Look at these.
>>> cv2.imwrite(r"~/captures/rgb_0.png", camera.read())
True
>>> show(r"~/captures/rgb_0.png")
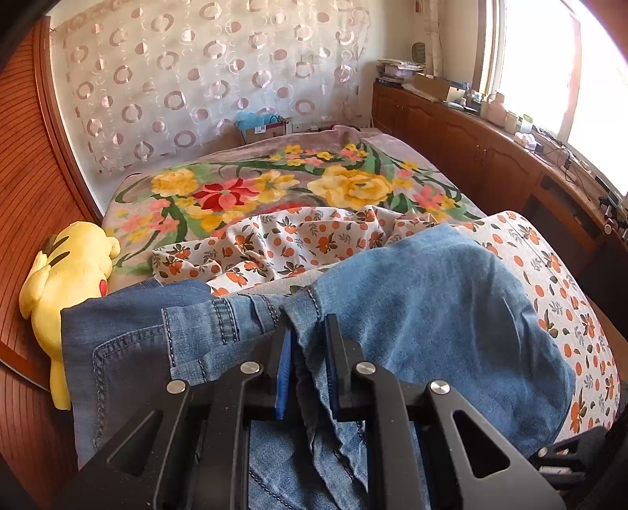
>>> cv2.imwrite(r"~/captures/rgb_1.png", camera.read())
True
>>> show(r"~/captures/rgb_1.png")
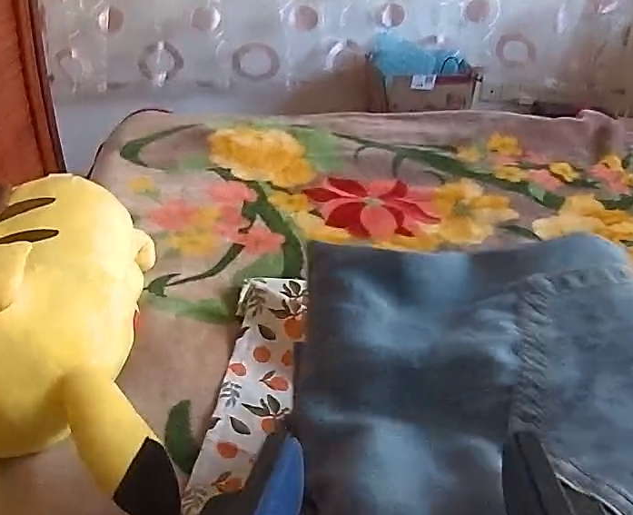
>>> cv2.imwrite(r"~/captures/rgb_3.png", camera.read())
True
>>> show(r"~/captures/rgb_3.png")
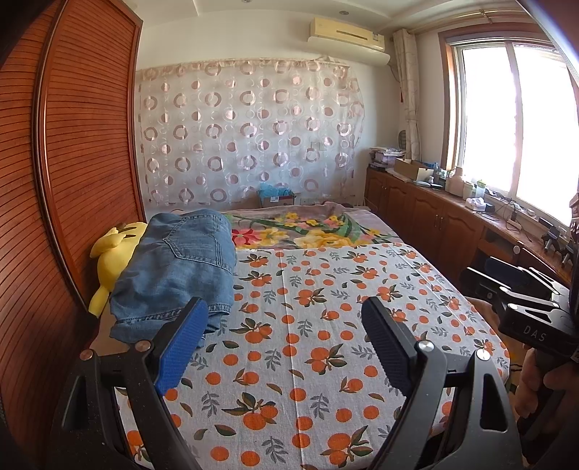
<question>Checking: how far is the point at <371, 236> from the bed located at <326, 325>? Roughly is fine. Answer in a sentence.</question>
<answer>A straight line from the point at <371, 236> to the bed located at <326, 325> would be 99 cm long.</answer>
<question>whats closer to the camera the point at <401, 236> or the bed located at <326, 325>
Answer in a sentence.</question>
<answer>In the comparison between the point at <401, 236> and the bed located at <326, 325>, the closer to the camera is the bed located at <326, 325>.</answer>
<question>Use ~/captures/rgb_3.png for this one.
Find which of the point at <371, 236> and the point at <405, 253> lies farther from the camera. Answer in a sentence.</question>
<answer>Between the point at <371, 236> and the point at <405, 253>, the object deeper in the scene is the point at <371, 236>.</answer>
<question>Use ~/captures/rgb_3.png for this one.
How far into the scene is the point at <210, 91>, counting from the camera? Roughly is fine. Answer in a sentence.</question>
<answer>The point at <210, 91> lies at roughly 158 cm from the camera.</answer>
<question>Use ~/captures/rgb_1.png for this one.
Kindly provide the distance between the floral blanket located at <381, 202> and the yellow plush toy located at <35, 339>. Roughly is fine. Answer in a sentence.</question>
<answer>From the floral blanket located at <381, 202> to the yellow plush toy located at <35, 339> it is 65 cm.</answer>
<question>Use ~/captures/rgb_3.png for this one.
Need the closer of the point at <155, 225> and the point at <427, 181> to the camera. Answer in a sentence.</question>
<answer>In the depth comparison of the point at <155, 225> and the point at <427, 181>, the closer one is the point at <155, 225>.</answer>
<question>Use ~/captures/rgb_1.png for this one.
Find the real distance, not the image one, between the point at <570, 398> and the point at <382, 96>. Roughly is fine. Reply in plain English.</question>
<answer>Straight-line distance, the point at <570, 398> to the point at <382, 96>: 167 cm.</answer>
